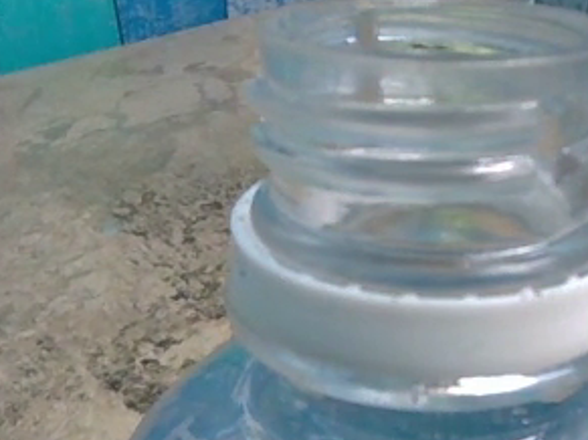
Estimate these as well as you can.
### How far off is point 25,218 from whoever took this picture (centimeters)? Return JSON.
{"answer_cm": 39.0}

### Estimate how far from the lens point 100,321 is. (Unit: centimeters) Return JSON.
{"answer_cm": 32.0}

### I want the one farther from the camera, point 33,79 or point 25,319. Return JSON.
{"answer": "point 33,79"}

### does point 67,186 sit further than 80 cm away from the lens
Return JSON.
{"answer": false}

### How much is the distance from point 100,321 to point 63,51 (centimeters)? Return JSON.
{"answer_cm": 32.2}

